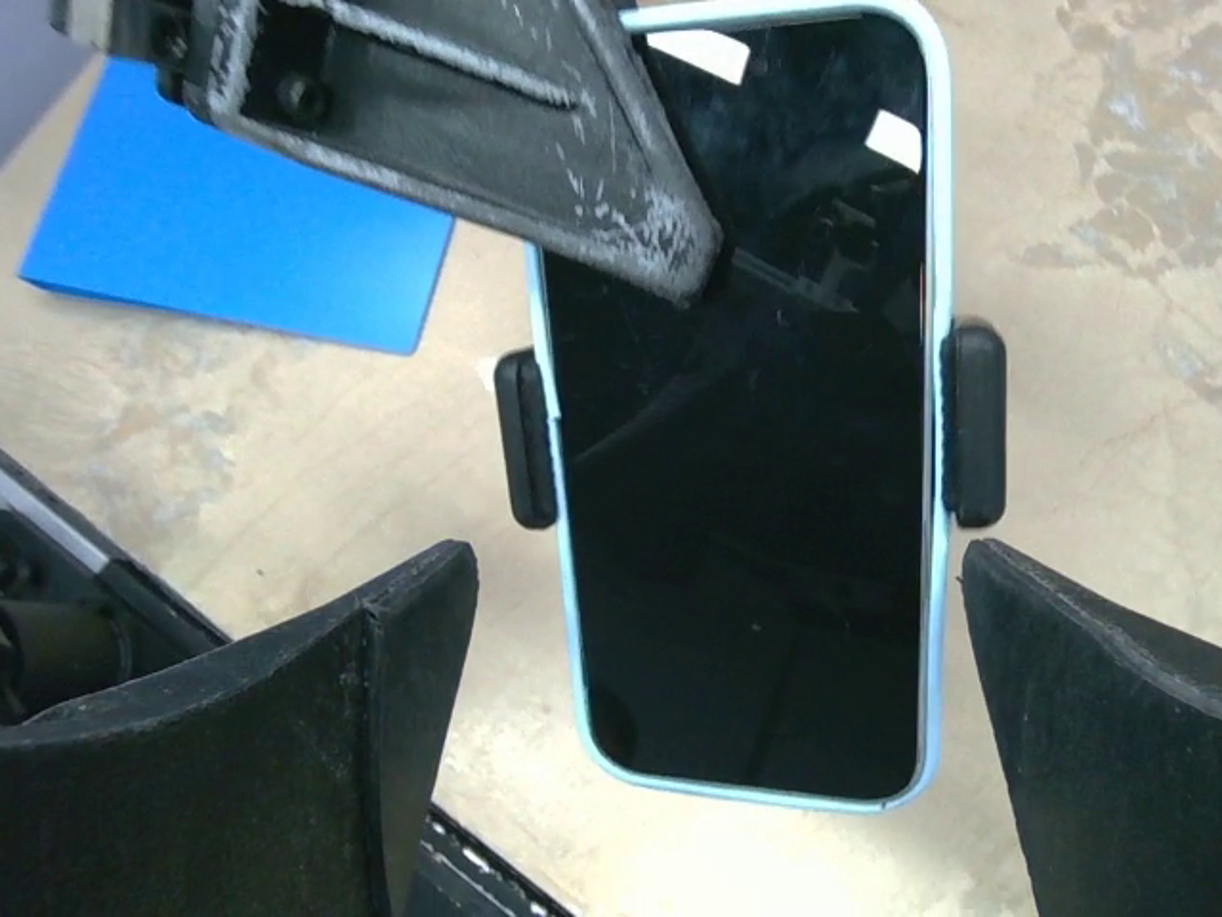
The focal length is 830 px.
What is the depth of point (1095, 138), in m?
0.406
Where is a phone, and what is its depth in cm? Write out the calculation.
Pixel: (749, 400)
Endpoints: (548, 405), (940, 405)
Apparent span = 940 − 548 = 392 px
True span ≈ 7.3 cm
Distance from the camera = focal length × true span ÷ apparent span = 830 × 7.3 ÷ 392 = 15.5 cm
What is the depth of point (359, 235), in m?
0.438
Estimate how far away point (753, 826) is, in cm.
35.7
